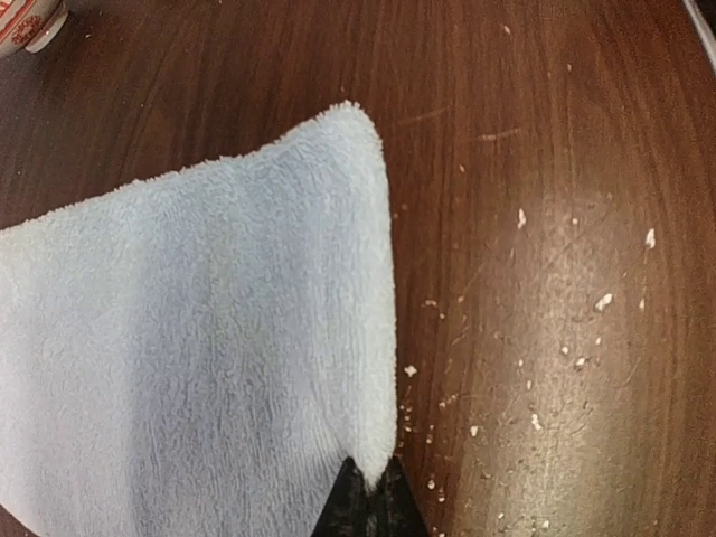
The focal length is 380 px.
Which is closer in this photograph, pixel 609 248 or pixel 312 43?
pixel 609 248

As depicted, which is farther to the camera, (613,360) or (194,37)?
(194,37)

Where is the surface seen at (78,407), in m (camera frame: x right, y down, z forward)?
(-0.125, 0.055, 0.123)

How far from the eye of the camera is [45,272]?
0.450ft

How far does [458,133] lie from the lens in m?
0.13

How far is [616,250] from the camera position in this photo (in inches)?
4.48

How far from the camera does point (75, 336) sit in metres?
0.13

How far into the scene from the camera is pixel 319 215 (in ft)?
0.39

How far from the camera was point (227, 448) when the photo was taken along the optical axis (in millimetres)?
111

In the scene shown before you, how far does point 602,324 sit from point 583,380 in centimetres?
2.0

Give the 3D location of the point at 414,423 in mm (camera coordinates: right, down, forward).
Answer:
(15, 46, 115)

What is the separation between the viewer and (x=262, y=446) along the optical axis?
109mm

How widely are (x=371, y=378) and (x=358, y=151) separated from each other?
7.5 centimetres

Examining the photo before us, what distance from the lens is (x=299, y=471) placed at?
0.345 ft

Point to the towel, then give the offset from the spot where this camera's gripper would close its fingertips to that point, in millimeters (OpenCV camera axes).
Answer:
(201, 336), offset (-57, -34, 25)
